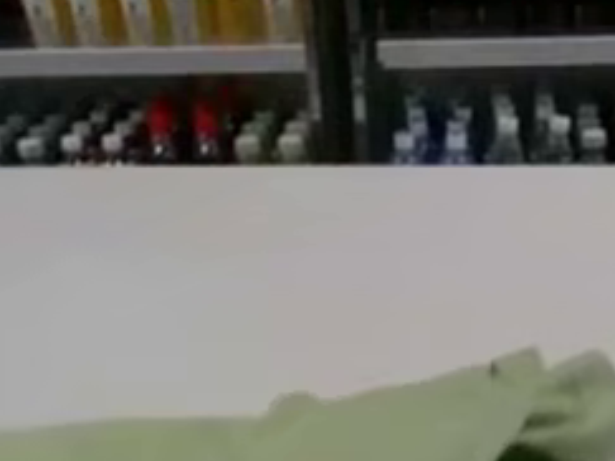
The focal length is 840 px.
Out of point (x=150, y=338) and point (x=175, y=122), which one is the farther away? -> point (x=175, y=122)
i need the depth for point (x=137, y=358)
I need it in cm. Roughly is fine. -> 42 cm
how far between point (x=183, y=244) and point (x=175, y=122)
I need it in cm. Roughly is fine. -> 94 cm
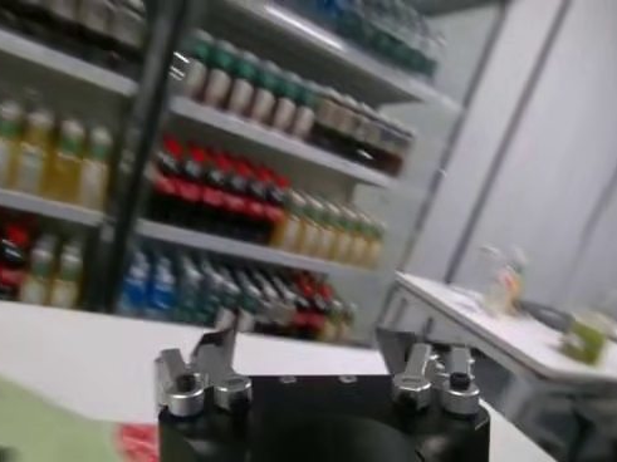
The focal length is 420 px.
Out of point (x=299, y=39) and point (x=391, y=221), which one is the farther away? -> point (x=391, y=221)
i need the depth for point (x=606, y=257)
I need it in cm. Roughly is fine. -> 347 cm
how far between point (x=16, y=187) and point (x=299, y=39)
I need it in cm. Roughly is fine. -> 92 cm
